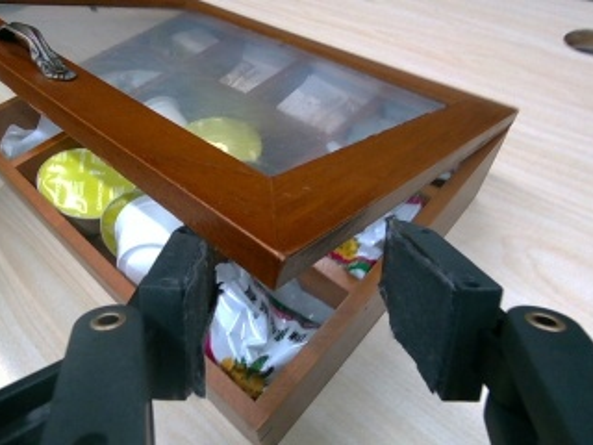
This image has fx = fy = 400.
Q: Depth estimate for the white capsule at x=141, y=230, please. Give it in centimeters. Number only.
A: 17.4
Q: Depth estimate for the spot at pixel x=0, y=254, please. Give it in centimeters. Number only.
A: 23.1
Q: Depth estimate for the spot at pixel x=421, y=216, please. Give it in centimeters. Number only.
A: 17.9
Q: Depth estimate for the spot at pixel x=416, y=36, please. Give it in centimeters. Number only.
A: 38.8
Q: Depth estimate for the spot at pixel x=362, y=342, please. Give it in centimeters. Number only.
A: 19.9
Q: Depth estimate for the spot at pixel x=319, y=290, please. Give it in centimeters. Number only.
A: 17.4
